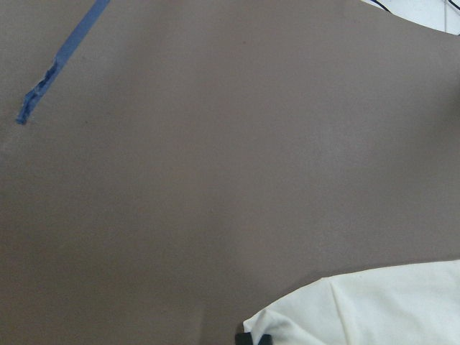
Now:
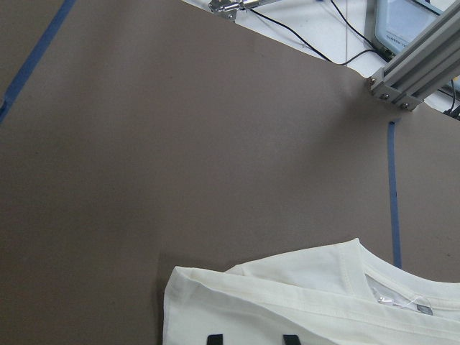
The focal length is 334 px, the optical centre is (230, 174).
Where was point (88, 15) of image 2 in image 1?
out of view
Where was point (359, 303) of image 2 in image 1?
out of view
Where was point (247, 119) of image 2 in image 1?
[335, 96]
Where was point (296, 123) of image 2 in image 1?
[398, 104]
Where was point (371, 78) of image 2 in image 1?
out of view
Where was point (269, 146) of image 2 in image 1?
[363, 131]
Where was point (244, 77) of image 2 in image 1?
[331, 46]
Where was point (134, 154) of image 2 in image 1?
[195, 131]
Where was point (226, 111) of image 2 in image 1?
[308, 85]
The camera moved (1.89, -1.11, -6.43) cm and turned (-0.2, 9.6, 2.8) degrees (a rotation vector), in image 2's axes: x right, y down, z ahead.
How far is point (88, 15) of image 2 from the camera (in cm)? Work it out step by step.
Match in image 1: out of view, so can't triangulate
Estimated depth: about 34.2 cm
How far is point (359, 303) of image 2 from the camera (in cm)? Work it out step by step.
Match in image 1: out of view, so can't triangulate
Estimated depth: about 31.3 cm
